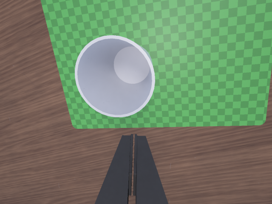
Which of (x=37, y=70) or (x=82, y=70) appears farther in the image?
(x=37, y=70)

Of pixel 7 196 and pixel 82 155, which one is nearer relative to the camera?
pixel 82 155

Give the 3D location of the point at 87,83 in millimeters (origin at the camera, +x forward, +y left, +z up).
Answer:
(221, 57, 22)

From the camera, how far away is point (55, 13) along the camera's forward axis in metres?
0.279

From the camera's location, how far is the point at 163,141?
0.318 metres

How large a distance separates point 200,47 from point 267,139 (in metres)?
0.173

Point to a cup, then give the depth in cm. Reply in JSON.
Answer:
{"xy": [114, 76], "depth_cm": 28.3}

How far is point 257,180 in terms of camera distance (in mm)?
310

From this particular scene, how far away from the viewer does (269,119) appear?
0.272 metres

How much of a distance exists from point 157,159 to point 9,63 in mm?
308

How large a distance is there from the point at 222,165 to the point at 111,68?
9.46 inches

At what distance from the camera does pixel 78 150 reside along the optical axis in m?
0.360

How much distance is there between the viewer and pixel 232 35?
0.245m

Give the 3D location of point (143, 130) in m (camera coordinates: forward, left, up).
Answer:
(0.318, -0.013, -0.047)

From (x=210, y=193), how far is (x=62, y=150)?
29.0cm

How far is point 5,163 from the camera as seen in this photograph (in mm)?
413

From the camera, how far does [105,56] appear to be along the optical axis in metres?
0.251

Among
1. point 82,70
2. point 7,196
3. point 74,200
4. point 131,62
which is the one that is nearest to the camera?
point 82,70
